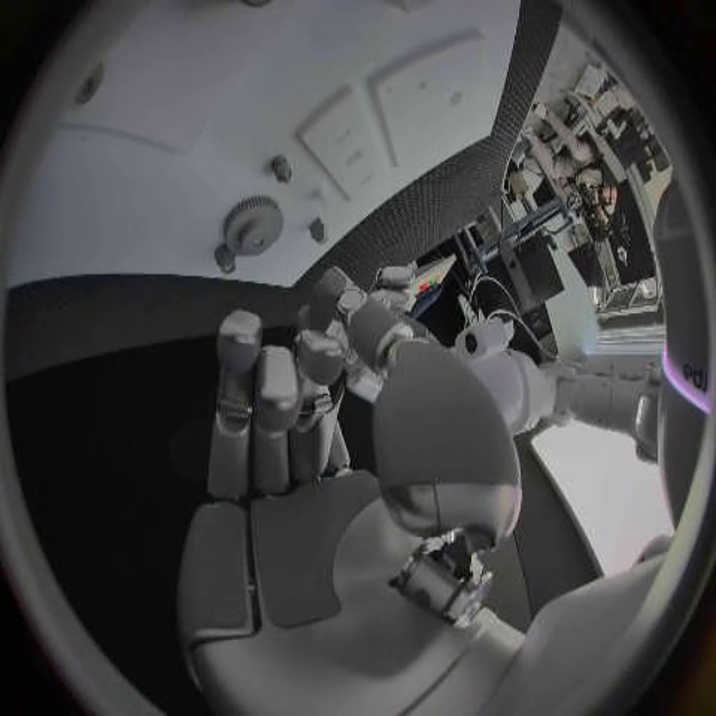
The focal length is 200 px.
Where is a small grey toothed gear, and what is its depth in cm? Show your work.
Pixel: (252, 224)
Endpoints: (253, 197), (253, 254)
Size in pixels = 254 - 197 = 57 px
Actual size ~ 4.6 cm
Depth = focal length * actual size / size in pixels = 200 * 4.6 / 57 = 16.1 cm
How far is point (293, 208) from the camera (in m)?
0.19
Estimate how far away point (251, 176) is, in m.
0.13
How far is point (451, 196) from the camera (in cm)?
32.1
